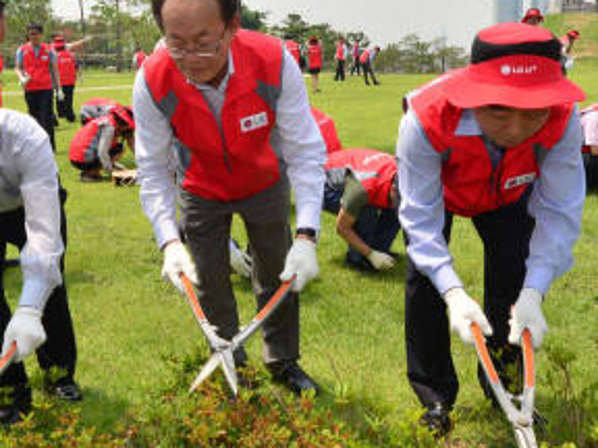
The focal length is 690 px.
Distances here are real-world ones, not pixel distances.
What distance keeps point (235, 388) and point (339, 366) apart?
5.07ft

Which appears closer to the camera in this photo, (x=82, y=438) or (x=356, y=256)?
(x=82, y=438)

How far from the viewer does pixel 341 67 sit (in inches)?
1004

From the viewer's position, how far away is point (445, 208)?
293 centimetres

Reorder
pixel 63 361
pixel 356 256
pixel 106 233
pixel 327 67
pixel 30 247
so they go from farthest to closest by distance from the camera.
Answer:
1. pixel 327 67
2. pixel 106 233
3. pixel 356 256
4. pixel 63 361
5. pixel 30 247

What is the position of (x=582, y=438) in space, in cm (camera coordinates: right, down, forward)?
(90, 68, 240)

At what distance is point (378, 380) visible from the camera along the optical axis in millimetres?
3584

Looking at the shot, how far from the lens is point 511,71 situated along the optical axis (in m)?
2.26

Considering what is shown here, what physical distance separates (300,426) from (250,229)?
1.21m

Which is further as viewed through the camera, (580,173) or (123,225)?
(123,225)

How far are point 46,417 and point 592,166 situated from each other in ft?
19.4

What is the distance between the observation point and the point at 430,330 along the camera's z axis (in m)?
2.93

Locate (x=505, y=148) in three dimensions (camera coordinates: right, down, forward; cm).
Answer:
(73, -28, 255)

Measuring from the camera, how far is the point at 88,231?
6234 millimetres

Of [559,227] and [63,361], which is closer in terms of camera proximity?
[559,227]

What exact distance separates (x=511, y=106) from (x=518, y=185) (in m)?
0.60

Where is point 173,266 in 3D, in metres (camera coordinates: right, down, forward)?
(-0.51, 0.17, 2.73)

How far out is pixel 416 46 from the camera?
41.0 m

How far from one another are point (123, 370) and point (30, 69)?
6.96 metres

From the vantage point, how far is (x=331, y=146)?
5.82m

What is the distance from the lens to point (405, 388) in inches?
138

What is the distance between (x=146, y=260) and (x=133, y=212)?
1.50 meters

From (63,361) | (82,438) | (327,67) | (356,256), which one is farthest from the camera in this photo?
(327,67)
